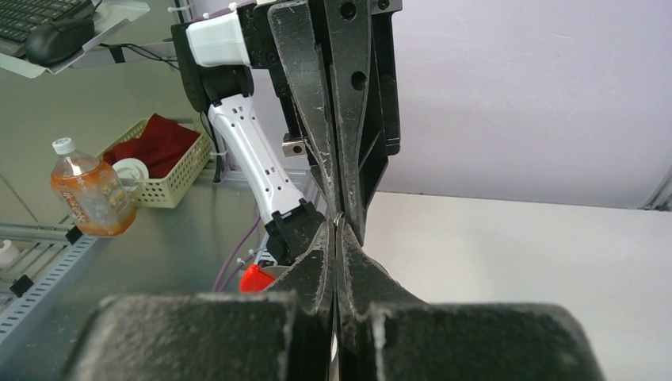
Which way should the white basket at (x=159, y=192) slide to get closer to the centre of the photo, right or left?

right

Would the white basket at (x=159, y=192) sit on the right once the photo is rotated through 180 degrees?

yes

